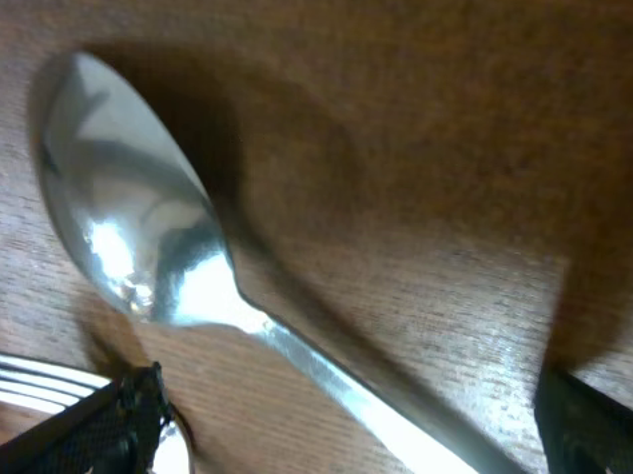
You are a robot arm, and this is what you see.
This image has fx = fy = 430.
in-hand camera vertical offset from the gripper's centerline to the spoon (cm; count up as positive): 4
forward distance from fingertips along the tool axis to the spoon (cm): 1
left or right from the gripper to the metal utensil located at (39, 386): left
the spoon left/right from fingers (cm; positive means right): -4
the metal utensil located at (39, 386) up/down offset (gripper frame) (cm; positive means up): -3
